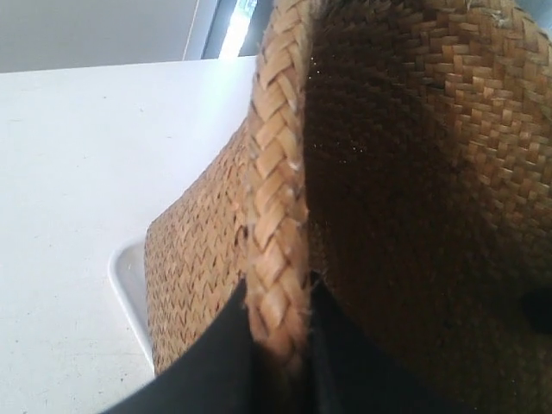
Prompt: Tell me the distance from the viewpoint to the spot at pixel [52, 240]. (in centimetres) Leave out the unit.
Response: 36.6

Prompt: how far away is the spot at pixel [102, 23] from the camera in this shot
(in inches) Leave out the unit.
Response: 27.8

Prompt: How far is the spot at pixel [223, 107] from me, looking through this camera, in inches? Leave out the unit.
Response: 22.2

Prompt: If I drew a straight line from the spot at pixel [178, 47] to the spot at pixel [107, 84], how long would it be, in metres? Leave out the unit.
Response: 0.359

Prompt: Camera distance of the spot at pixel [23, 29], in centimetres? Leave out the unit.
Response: 63.2

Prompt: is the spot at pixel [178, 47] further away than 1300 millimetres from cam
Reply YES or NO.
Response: NO

